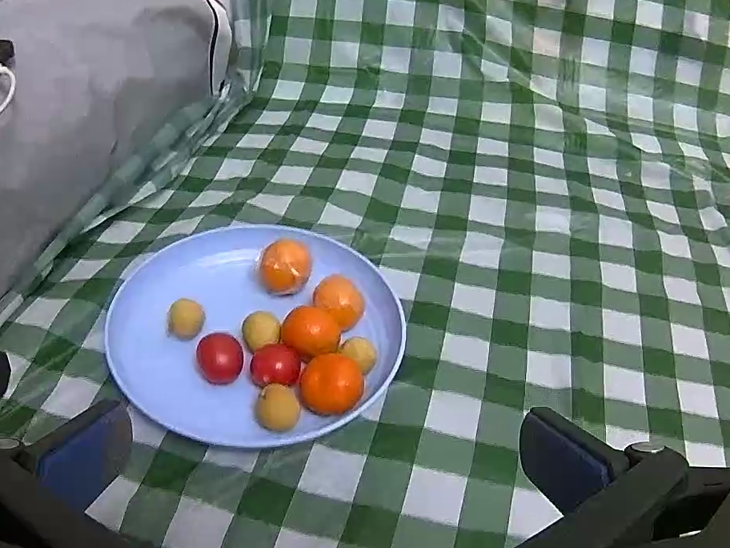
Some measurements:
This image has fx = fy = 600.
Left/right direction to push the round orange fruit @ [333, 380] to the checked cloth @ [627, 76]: right.
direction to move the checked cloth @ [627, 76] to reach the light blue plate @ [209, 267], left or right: left
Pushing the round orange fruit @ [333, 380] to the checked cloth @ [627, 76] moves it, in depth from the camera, farther
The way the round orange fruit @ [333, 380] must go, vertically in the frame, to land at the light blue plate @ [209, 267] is up.
